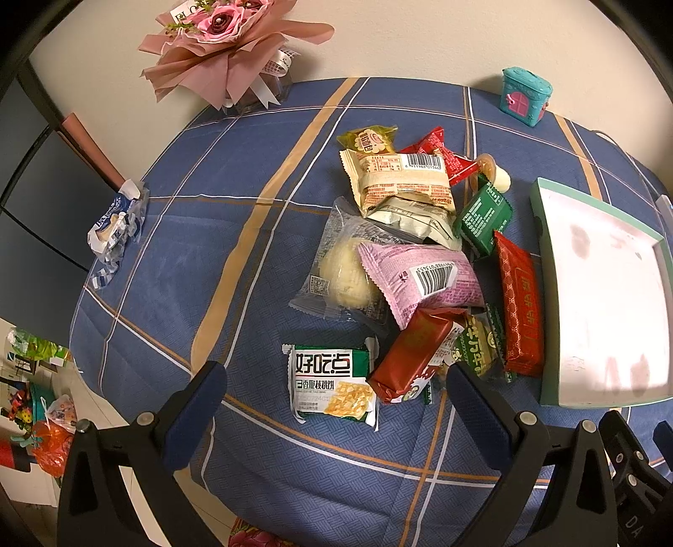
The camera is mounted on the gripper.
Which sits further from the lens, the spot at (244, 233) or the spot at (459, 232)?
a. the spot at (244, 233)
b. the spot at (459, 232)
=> a
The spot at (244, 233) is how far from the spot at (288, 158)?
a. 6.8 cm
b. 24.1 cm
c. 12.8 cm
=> c
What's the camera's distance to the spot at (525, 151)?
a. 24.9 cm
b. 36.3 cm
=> a
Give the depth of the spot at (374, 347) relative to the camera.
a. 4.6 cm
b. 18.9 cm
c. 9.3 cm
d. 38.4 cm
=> b
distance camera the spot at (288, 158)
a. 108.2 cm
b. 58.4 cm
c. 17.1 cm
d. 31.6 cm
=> d
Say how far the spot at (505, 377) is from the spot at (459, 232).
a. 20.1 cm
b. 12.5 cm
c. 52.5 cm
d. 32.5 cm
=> b
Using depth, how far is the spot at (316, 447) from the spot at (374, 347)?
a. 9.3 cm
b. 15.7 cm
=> a
